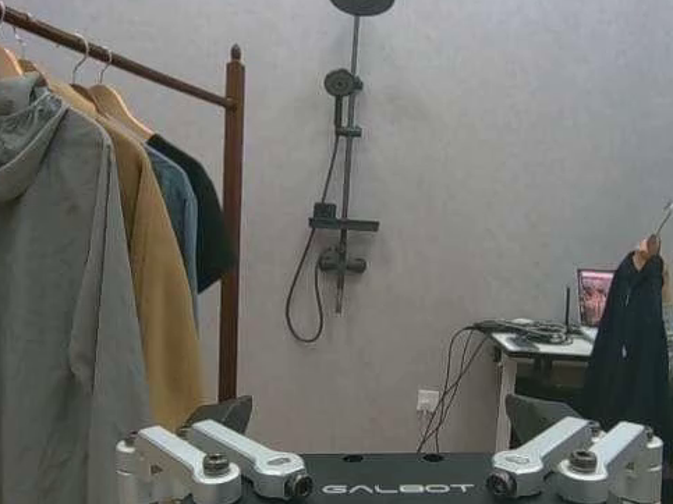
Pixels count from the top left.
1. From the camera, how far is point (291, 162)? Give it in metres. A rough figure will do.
2.2 m
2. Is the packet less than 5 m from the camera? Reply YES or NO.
I can't tell, because I don't see any packet.
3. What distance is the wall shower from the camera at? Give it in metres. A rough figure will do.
2.2 m
